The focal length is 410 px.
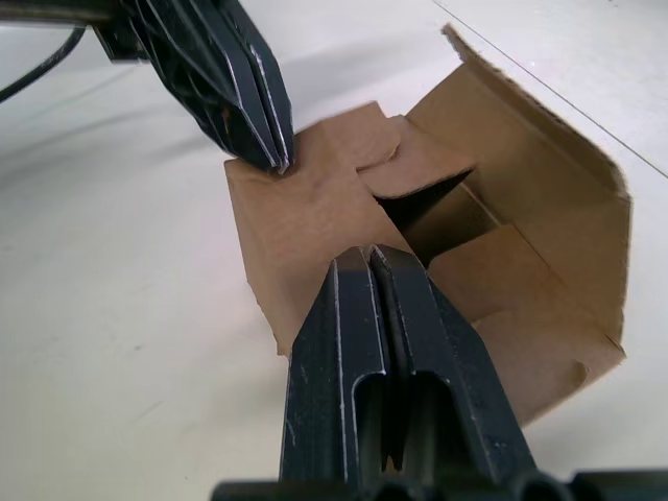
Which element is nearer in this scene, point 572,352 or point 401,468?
point 401,468

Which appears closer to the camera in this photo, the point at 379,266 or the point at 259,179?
the point at 379,266

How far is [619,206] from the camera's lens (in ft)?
0.280

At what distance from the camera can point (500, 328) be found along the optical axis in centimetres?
9.7

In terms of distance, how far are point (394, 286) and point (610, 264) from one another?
5.7 centimetres

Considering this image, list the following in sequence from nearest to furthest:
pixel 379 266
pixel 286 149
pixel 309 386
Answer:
pixel 309 386, pixel 379 266, pixel 286 149

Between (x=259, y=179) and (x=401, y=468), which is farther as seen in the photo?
(x=259, y=179)

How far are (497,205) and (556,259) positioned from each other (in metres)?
0.023

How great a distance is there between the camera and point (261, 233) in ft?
0.378

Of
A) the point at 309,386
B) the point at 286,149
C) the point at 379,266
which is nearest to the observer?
the point at 309,386

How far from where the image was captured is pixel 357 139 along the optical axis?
13.0 cm

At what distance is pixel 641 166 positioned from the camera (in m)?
0.247

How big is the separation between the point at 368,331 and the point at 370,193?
0.061m

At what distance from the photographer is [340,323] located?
65mm

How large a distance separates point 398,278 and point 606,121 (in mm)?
277

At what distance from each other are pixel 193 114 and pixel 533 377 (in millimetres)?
120

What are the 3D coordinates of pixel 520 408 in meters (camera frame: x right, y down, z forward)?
(0.041, 0.036, 0.089)

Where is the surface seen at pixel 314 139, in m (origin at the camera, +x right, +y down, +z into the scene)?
(-0.006, -0.035, 0.131)

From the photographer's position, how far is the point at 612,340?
98 mm

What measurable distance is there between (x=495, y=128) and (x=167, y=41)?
0.315 ft

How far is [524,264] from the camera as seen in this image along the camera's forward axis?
106 millimetres

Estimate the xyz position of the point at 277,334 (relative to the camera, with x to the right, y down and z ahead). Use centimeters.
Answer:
(-2.0, 3.0, 14.1)

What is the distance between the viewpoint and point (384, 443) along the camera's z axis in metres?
0.065
